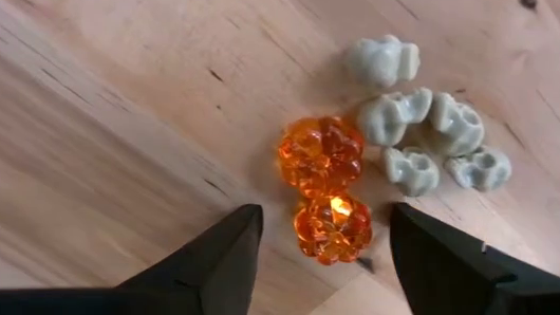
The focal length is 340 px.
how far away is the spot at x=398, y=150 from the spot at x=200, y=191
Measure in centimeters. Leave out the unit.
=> 6
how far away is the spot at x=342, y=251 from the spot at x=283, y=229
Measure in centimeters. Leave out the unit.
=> 2
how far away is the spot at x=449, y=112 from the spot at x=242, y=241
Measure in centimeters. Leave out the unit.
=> 6
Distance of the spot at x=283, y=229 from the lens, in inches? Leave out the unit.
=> 4
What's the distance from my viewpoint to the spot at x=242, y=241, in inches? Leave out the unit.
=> 3
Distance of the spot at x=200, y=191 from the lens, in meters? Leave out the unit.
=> 0.10
